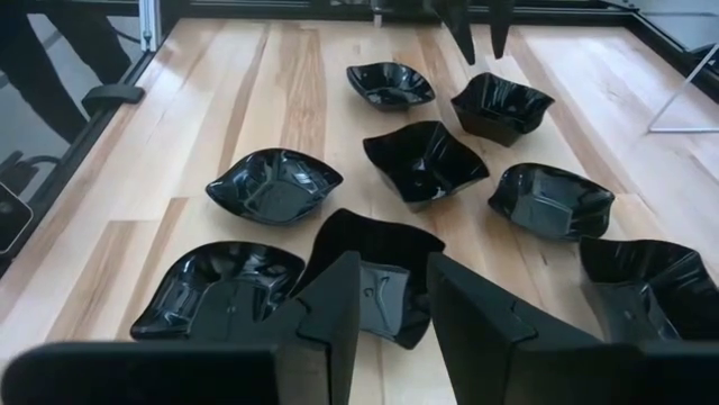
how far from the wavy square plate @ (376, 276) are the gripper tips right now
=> Approximately 16.5 centimetres.
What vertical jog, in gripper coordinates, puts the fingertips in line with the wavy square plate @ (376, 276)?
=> 8.9 centimetres down.
